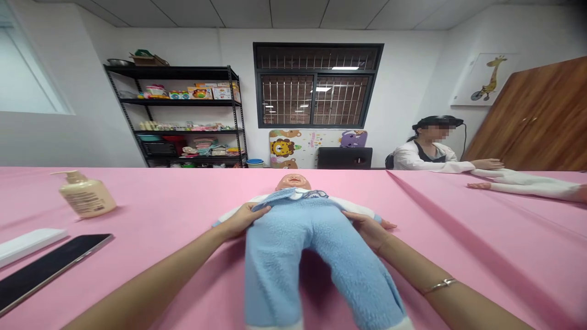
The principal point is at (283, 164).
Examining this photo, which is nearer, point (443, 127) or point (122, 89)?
point (443, 127)

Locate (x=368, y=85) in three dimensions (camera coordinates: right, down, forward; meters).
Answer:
(1.240, -1.531, 2.133)

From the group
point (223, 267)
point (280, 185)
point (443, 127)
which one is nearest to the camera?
point (223, 267)

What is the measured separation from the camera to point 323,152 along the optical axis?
7.955ft

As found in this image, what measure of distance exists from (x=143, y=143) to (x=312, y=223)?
10.683ft

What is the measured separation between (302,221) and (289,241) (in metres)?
0.043

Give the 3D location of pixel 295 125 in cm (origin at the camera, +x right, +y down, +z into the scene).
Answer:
(18.6, -80.5, 228.6)

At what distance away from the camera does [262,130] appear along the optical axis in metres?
2.233

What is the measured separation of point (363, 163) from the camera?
253.5cm

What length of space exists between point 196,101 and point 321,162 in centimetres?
218.0

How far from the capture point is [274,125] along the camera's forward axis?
7.427 feet

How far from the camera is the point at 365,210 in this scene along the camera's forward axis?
1.223ft

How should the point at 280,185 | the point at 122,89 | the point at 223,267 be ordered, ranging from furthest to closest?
1. the point at 122,89
2. the point at 280,185
3. the point at 223,267

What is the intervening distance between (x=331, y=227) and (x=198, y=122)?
256.9 cm

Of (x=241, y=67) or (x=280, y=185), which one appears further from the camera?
(x=241, y=67)

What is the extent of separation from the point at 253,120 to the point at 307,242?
229.4 centimetres

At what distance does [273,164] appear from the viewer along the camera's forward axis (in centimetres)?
238.1

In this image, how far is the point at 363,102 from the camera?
89.67 inches

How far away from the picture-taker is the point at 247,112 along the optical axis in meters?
2.165

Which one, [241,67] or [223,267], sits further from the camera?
[241,67]

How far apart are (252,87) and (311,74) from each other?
2.797 ft

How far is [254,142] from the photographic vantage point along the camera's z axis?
237.0 centimetres

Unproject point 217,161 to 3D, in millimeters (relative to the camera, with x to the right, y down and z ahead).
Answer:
(-1072, -56, 2367)
